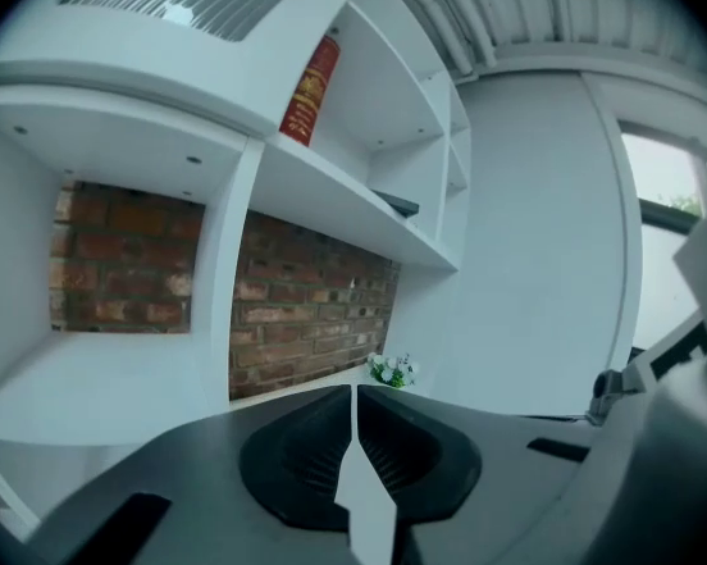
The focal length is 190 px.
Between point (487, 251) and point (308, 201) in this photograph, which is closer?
point (308, 201)

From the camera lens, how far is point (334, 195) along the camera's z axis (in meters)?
0.233

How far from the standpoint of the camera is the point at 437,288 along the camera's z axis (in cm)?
69.3

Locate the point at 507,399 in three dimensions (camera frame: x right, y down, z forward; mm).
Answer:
(550, 404, 508)

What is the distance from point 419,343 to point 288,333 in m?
0.491

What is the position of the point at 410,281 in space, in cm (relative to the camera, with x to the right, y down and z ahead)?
(23.1, -0.6, 76.7)

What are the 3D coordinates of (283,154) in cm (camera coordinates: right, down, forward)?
(-6.2, -11.6, 15.2)

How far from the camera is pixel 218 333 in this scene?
0.128m

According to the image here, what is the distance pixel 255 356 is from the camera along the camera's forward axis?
0.455 m

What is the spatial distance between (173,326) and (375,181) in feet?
2.096

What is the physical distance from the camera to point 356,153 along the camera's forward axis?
52.3cm

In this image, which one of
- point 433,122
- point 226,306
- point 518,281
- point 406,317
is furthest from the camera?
point 406,317

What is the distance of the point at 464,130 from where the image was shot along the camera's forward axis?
2.124 feet

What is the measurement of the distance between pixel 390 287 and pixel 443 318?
11.54 inches

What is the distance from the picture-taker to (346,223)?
355mm

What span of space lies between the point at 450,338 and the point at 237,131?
768 mm

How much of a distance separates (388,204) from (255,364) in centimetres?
49.2

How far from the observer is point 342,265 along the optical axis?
0.642 meters

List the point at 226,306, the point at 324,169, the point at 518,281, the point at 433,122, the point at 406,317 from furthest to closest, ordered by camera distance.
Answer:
the point at 406,317
the point at 518,281
the point at 433,122
the point at 324,169
the point at 226,306

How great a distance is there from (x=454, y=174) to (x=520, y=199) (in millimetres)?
276

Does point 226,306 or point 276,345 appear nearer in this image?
point 226,306

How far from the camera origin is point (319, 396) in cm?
8.6

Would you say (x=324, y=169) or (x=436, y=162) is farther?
(x=436, y=162)
